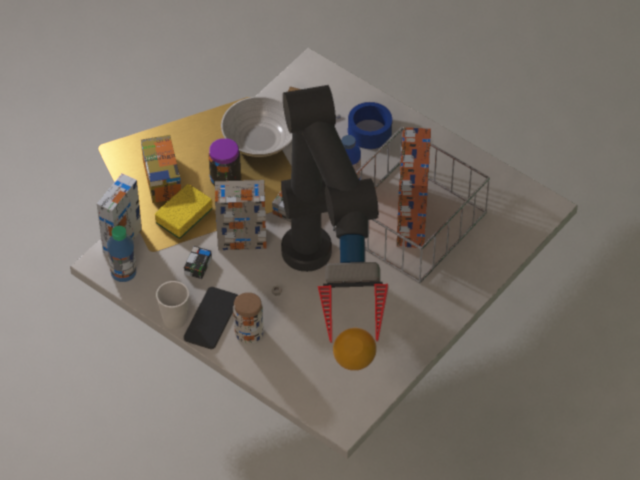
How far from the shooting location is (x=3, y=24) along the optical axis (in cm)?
617.2

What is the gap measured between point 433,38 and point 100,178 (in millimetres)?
1015

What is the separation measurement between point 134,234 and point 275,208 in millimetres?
311

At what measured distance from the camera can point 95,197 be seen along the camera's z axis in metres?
5.792

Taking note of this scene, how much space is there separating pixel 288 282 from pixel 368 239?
19.5 centimetres

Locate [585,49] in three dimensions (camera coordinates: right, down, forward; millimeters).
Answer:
(726, -521, 6111)

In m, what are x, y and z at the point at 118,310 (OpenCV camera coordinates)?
(-0.502, 0.176, 5.569)

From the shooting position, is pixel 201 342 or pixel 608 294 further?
pixel 608 294

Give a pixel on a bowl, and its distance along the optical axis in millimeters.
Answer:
[257,126], 5025 millimeters

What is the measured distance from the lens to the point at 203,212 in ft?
15.932

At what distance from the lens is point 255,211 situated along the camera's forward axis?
185.50 inches

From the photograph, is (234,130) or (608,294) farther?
(608,294)

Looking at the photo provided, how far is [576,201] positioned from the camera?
5782mm

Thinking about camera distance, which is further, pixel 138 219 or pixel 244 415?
pixel 244 415

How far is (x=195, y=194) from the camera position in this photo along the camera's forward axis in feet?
15.966

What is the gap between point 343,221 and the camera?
4376 mm

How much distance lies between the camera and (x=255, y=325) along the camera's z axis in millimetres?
4612

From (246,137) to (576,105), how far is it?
130.5 cm
